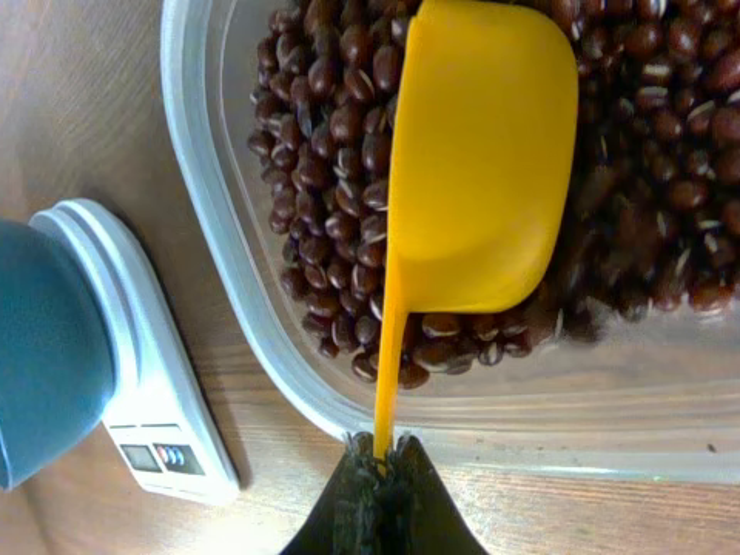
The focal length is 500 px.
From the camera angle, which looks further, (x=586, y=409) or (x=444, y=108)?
(x=586, y=409)

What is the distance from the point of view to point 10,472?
26.8 centimetres

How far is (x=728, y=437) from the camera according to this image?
12.6 centimetres

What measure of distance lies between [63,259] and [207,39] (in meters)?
0.233

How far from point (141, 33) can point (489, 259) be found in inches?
10.16

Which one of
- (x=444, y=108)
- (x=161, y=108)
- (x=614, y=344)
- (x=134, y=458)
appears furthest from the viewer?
(x=134, y=458)

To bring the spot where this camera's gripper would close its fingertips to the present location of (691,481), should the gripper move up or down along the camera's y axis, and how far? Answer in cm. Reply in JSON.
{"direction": "down", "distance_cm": 2.3}

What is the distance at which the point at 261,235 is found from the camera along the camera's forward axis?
0.126 metres

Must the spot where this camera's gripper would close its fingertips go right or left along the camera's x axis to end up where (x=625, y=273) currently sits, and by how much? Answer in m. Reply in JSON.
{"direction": "right", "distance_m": 0.044}

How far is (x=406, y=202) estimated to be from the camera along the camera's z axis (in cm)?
8.8

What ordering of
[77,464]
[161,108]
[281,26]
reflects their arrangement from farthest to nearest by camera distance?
1. [77,464]
2. [161,108]
3. [281,26]

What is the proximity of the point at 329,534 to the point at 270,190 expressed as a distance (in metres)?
0.087

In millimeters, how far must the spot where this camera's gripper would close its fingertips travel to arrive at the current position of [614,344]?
81

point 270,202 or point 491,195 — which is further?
point 270,202

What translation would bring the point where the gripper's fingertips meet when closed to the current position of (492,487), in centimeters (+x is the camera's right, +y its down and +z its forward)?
(4.2, 4.4, 9.0)

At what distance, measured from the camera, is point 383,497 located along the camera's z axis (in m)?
0.076

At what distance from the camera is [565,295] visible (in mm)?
97

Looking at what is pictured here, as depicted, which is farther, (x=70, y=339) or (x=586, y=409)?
(x=70, y=339)

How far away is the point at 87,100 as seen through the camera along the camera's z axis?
1.086ft

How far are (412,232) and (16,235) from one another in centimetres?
28.6

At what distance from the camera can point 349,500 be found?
2.65 inches

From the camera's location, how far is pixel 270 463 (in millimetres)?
294

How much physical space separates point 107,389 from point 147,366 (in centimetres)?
2.5

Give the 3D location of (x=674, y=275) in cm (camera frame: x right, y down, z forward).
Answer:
(5.5, 0.0, 8.7)

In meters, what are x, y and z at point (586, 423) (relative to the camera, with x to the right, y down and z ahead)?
(0.067, 0.045, 0.152)

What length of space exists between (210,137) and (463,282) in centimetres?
7.2

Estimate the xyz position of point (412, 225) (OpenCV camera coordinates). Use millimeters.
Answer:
(8, -9, 89)
